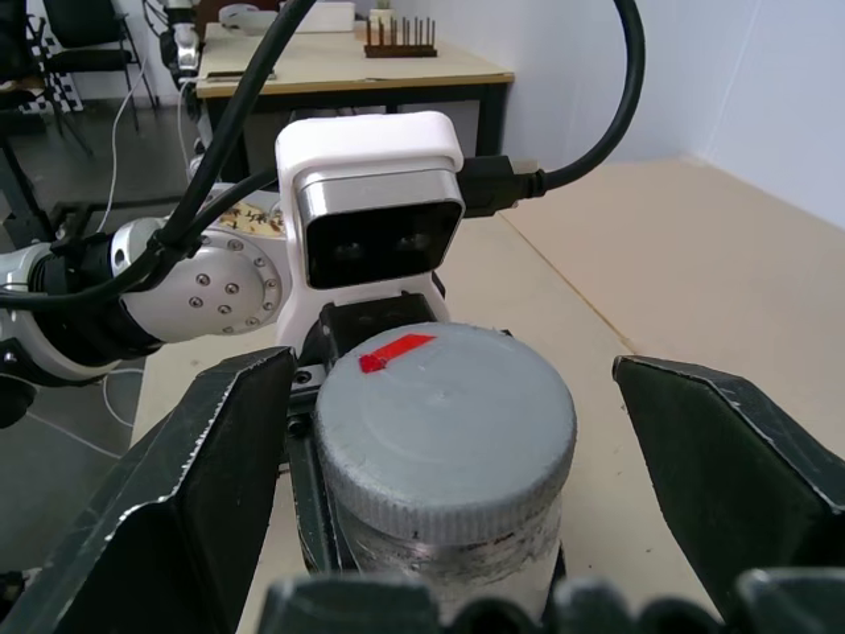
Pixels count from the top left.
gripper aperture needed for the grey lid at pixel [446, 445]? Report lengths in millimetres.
About 43 millimetres, judging by the image.

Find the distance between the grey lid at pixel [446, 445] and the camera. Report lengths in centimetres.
That's 8.6 centimetres.

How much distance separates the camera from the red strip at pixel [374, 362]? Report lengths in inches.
Roughly 4.1 inches.

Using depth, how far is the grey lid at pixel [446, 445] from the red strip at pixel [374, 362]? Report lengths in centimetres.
Straight line: 2.5 centimetres.

